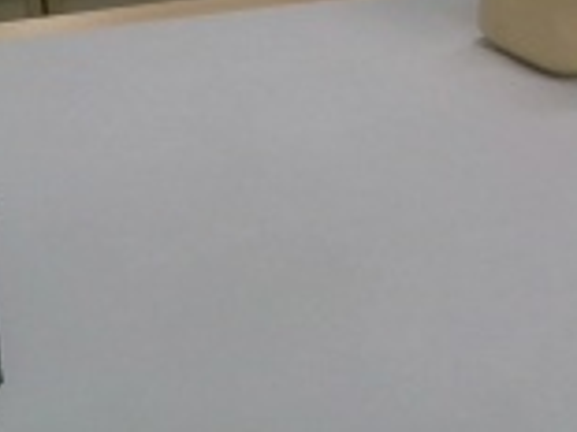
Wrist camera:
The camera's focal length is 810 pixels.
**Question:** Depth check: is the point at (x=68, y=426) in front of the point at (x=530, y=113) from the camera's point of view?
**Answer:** yes

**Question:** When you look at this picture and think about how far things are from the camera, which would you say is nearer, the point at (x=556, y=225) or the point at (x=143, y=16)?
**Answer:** point at (x=556, y=225)

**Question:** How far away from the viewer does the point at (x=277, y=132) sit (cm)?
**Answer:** 36.2

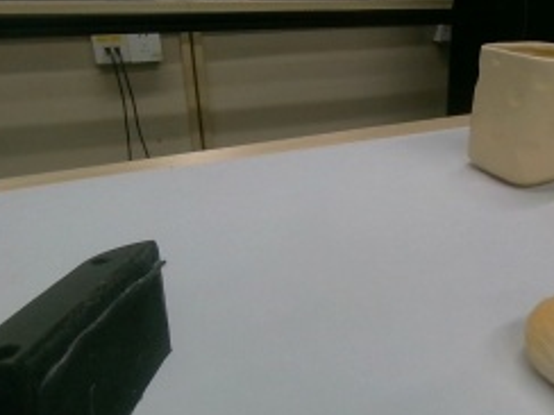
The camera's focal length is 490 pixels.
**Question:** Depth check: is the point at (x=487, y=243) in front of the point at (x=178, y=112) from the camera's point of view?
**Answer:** yes

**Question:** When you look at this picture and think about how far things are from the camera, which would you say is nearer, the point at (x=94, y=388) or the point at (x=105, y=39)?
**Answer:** point at (x=94, y=388)

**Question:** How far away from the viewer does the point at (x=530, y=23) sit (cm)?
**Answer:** 115.4

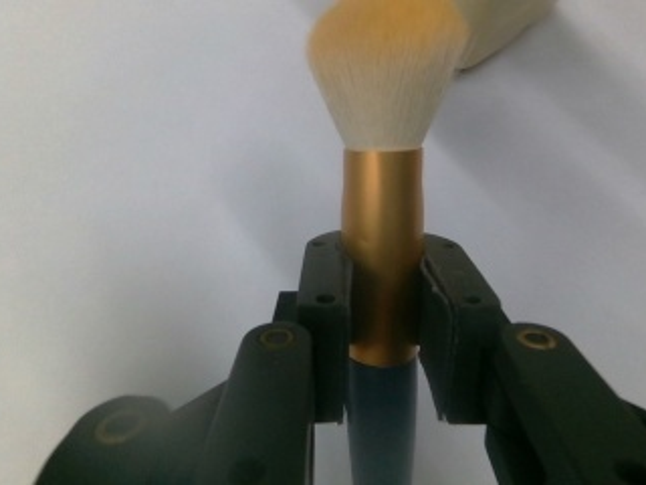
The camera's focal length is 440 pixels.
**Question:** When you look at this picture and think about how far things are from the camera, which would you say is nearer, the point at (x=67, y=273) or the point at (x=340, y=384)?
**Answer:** point at (x=340, y=384)

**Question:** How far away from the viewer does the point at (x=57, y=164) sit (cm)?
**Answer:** 19.0

